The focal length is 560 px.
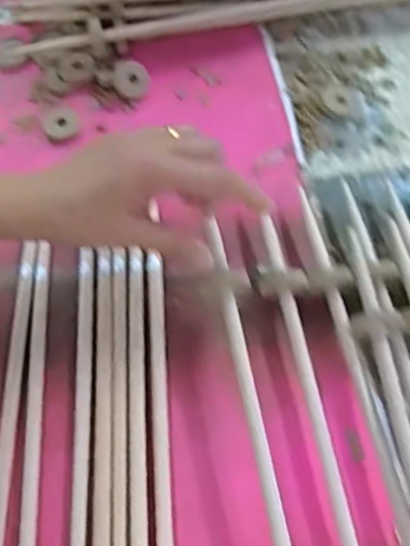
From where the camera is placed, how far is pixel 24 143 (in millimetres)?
485

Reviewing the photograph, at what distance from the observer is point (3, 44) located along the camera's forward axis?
1.731ft

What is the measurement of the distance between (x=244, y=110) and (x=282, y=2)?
4.55 inches

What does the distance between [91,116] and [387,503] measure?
37.8 cm

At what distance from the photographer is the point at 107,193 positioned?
33.4 cm

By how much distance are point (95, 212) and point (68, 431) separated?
0.165 m

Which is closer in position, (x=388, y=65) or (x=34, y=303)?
(x=34, y=303)

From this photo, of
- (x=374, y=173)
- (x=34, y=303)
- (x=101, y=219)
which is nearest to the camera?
(x=101, y=219)

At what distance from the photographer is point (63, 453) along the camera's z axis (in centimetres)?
39.9

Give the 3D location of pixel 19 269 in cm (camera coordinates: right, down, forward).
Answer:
(-15.0, -0.4, 43.4)

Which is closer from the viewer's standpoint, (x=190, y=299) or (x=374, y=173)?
(x=190, y=299)

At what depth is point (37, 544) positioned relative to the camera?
373 millimetres

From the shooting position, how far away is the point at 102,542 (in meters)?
0.378

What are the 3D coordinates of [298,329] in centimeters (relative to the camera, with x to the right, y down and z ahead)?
(6.6, 3.8, 43.7)

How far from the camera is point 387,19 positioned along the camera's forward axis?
0.575 metres

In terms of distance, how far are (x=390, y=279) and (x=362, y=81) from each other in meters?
0.228

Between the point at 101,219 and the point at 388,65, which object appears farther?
the point at 388,65

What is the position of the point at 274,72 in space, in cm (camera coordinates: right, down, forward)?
(6.7, -19.6, 53.3)

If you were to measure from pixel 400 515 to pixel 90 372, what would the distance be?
0.726 feet

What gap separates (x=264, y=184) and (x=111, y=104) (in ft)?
0.533

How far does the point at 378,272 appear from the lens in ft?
1.415

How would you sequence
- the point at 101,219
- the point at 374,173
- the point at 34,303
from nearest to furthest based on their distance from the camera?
the point at 101,219 < the point at 34,303 < the point at 374,173

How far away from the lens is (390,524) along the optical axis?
15.81 inches
